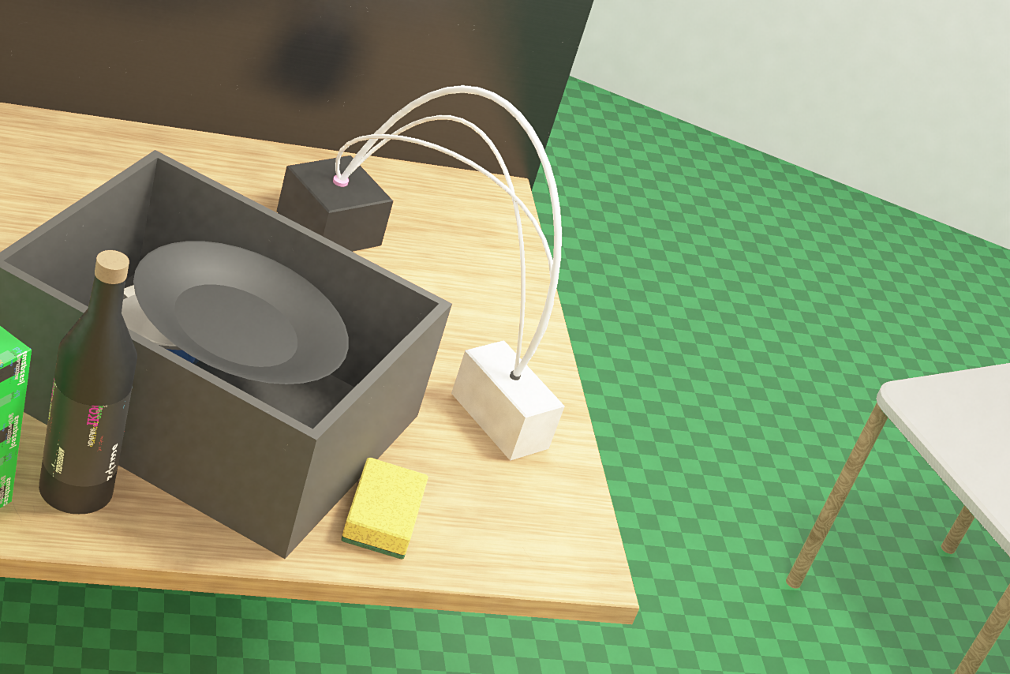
| the spot at 451,278 camera depth | 2.32 metres. |
| depth reading for the plate at 241,312 | 1.96 metres. |
| the bottle at 90,398 depth from viewpoint | 1.74 metres. |
| distance the sponge at 384,508 to the bottle at 90,398 | 0.35 metres. |
| the sponge at 384,508 distance from viewpoint | 1.91 metres. |
